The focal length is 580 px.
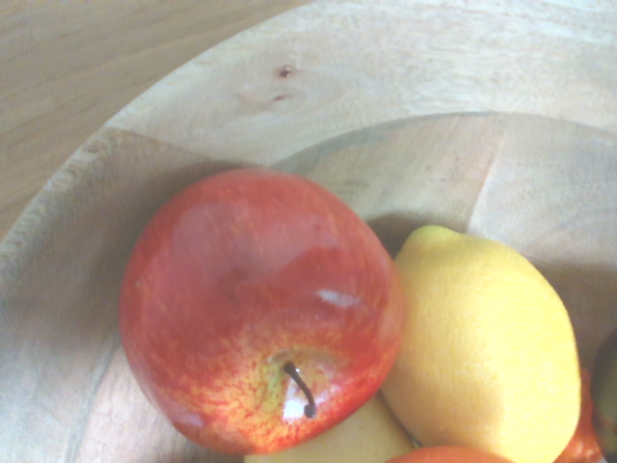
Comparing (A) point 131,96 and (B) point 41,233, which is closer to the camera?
(B) point 41,233

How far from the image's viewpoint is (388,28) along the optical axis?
0.515 ft

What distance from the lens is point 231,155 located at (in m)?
0.17

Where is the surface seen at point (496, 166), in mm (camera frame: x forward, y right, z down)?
(193, 61, -20)

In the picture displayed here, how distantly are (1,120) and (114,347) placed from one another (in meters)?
0.15

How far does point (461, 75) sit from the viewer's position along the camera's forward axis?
169 millimetres

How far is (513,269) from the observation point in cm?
17.9

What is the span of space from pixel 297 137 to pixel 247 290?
0.06 metres

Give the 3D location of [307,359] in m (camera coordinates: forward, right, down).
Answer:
(0.144, -0.001, 0.033)

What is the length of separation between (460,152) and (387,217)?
3.4 cm

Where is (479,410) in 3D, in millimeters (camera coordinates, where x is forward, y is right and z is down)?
(163, 47, 51)

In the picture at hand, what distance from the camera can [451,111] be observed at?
0.18 metres

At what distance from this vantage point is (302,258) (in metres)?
0.14

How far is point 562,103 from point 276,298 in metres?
0.10

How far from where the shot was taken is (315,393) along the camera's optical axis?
15.0 centimetres

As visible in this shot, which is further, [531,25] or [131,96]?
[131,96]

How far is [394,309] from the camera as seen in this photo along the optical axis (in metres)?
0.16

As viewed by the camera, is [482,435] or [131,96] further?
[131,96]

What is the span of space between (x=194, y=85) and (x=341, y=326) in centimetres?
7.4

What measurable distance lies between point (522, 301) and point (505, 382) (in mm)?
24

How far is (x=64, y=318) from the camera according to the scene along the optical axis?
0.17m
